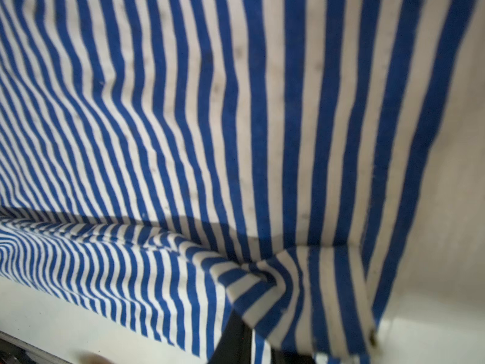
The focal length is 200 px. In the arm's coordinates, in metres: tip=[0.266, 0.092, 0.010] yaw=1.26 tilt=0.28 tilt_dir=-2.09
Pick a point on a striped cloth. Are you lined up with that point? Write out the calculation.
Striped cloth: pixel (188, 140)
Going straight down, the gripper lands at: (261, 278)
Offset right in the picture ≈ -0.030 m
Offset up in the picture ≈ 0.064 m
Picture right, in the arm's axes = (cos(yaw), sin(yaw)) = (cos(1.26), sin(1.26)) = (0.306, 0.952)
Picture up, in the arm's axes = (-sin(yaw), cos(yaw)) = (-0.952, 0.306)
Move = offset right × picture right + offset up × picture up = -0.030 × (0.306, 0.952) + 0.064 × (-0.952, 0.306) = (-0.070, -0.009) m
Target = tip + move = (0.266, 0.092) + (-0.070, -0.009) = (0.196, 0.083) m
Length of the move = √((-0.070)² + (-0.009)²) = 0.071 m
Lined up (within 0.02 m)? 0.071 ≥ 0.02, so no
